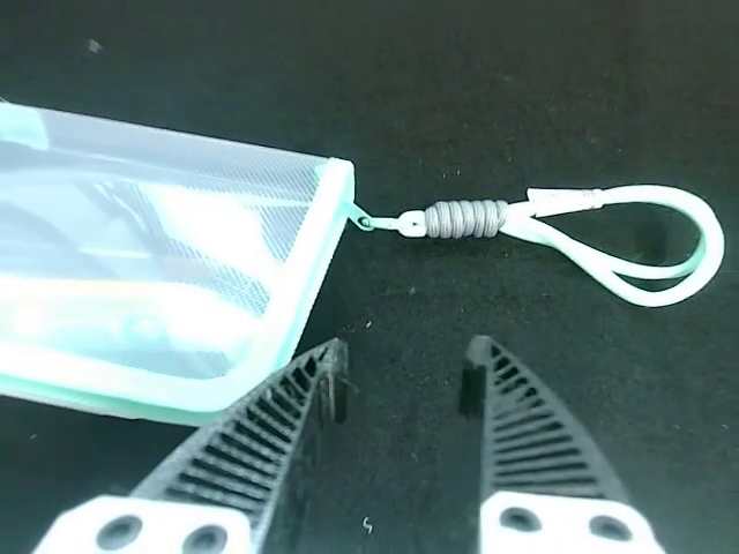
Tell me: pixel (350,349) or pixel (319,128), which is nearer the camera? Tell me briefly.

Pixel (350,349) is closer.

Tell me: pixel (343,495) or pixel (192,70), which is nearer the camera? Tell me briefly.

Pixel (343,495) is closer.

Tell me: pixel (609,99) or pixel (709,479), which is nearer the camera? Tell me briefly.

Pixel (709,479) is closer.

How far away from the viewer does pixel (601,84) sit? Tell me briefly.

The camera is 28.6 centimeters from pixel (601,84).

